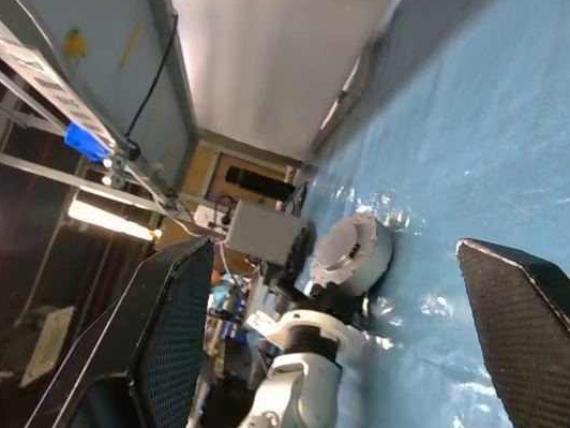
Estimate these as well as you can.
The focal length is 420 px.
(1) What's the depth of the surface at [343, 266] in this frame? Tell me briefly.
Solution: That's 42 centimeters.
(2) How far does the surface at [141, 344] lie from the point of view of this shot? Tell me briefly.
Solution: It's about 6 centimeters away.
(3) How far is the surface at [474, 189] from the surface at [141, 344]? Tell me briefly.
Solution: They're about 28 centimeters apart.
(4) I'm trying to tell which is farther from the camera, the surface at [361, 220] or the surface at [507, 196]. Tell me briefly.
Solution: The surface at [361, 220] sits farther back.
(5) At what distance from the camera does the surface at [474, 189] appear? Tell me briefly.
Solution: About 30 centimeters from the camera.
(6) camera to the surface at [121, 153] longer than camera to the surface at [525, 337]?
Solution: yep
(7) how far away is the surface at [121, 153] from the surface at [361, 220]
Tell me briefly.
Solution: About 44 centimeters.
